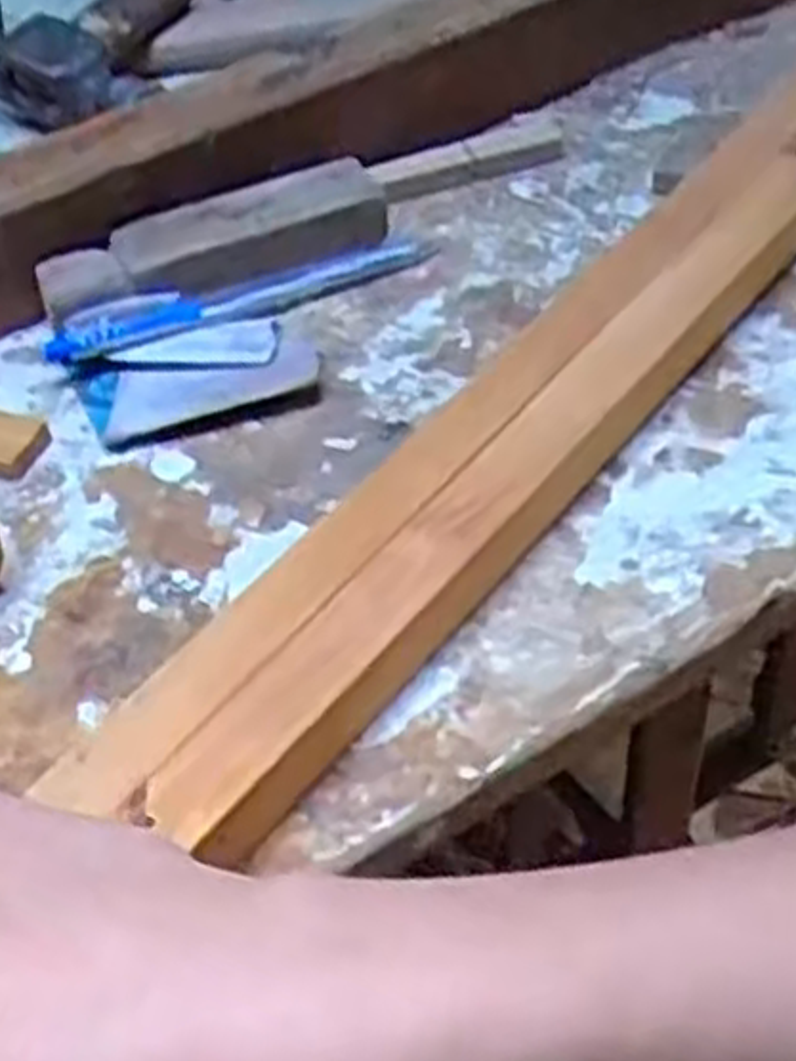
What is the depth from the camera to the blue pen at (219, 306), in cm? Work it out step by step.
Edges: (43, 346), (432, 249)
True size across the line of sight ≈ 13.0 cm
Size in pixels = sqrt((432 - 43)^2 + (346 - 249)^2) = 401 px
Focal length ≈ 1350 px
Distance = focal length * true size / size in pixels = 1350 * 13.0 / 401 = 43.8 cm
